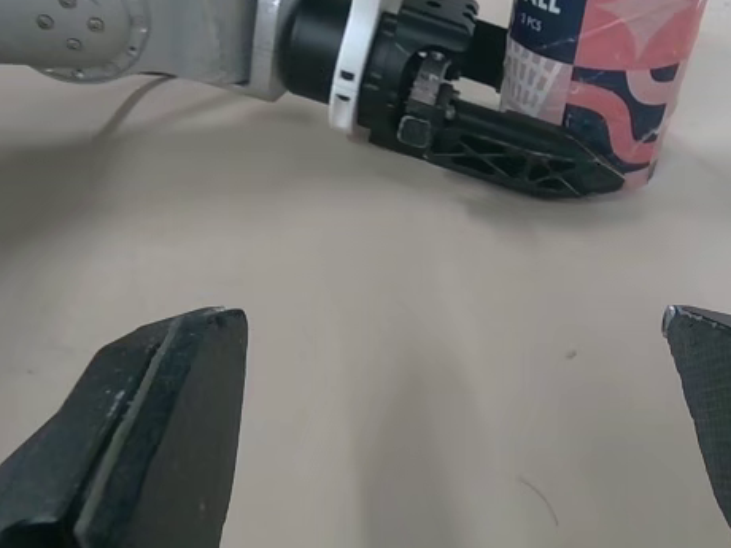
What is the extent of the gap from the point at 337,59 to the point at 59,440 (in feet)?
0.662

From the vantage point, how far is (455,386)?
0.160 m

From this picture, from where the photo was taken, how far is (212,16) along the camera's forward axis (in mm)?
231

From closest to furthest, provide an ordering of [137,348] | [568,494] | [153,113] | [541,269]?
[137,348] < [568,494] < [541,269] < [153,113]

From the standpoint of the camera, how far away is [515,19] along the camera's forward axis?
220mm

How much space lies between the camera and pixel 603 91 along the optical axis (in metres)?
0.213

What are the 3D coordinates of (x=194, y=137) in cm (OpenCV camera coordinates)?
(-7.0, -5.6, 25.6)

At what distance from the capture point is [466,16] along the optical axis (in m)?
0.238

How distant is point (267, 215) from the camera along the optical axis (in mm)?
216

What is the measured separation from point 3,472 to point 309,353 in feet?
0.359

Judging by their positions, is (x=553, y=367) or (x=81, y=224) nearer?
(x=553, y=367)

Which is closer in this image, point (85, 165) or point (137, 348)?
point (137, 348)

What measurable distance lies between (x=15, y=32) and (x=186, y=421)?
0.682 ft

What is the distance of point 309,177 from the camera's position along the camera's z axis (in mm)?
234

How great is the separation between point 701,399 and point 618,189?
15.9 cm

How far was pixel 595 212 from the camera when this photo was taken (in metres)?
0.223

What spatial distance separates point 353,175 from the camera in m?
0.235

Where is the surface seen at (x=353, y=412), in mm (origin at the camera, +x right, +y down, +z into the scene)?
(-3, 34, 154)

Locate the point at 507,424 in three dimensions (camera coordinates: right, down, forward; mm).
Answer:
(35, 37, 151)

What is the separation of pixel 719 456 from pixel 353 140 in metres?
0.197

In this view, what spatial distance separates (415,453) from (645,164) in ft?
0.506

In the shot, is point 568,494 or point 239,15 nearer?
point 568,494

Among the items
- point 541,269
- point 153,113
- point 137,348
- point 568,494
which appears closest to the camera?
point 137,348
